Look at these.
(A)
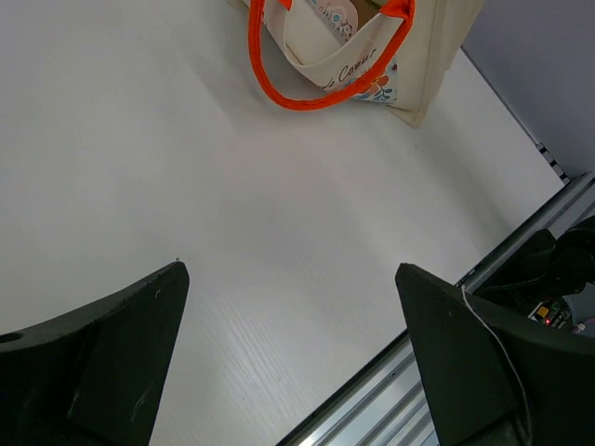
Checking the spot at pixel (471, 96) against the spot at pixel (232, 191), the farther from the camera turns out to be the spot at pixel (471, 96).
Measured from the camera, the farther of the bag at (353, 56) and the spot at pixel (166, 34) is the spot at pixel (166, 34).
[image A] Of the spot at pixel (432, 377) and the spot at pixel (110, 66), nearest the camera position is the spot at pixel (432, 377).
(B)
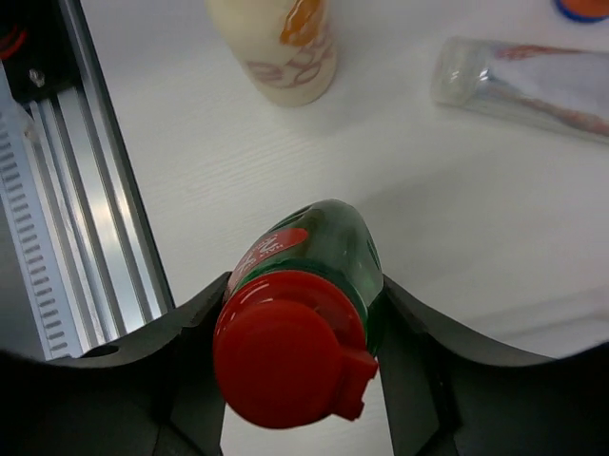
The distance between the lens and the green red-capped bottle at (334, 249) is four inches.
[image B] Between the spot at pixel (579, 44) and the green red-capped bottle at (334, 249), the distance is thirteen inches.
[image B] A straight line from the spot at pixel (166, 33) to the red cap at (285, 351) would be fifteen inches long.
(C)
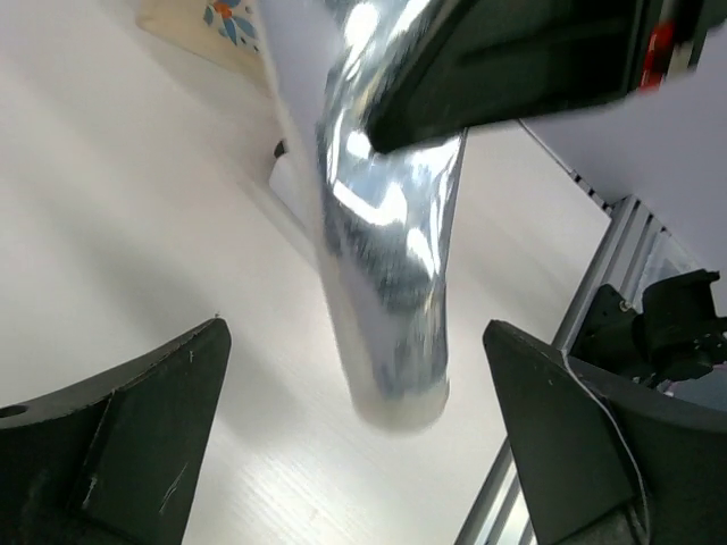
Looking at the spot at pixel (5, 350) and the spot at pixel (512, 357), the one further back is the spot at pixel (5, 350).
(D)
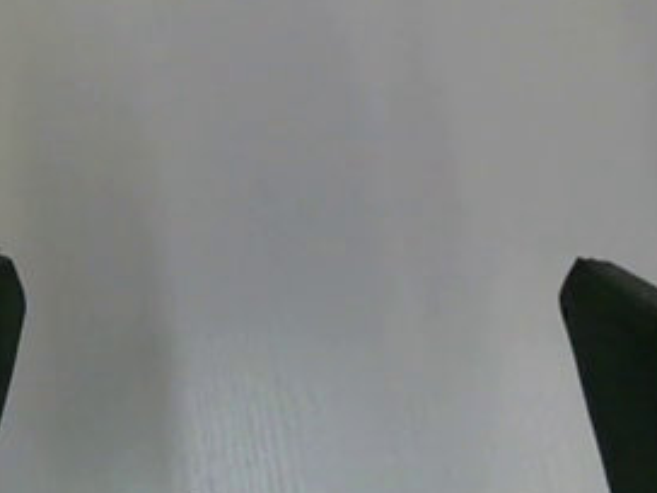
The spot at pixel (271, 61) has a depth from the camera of fourteen inches.
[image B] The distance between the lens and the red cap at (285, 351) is three inches.
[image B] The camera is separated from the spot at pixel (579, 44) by twelve inches.
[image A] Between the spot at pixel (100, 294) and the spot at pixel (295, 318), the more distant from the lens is the spot at pixel (295, 318).
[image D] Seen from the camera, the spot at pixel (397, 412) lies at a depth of fourteen inches.
